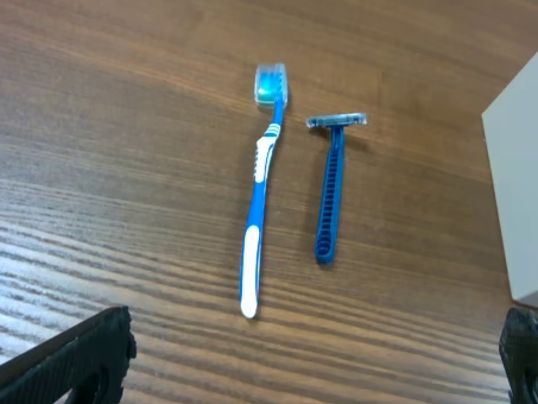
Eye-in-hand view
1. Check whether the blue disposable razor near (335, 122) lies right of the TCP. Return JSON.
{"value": true}
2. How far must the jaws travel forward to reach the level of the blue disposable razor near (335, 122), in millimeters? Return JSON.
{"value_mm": 201}
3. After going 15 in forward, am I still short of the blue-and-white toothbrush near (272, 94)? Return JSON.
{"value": false}
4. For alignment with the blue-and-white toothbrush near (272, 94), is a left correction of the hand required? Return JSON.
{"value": true}
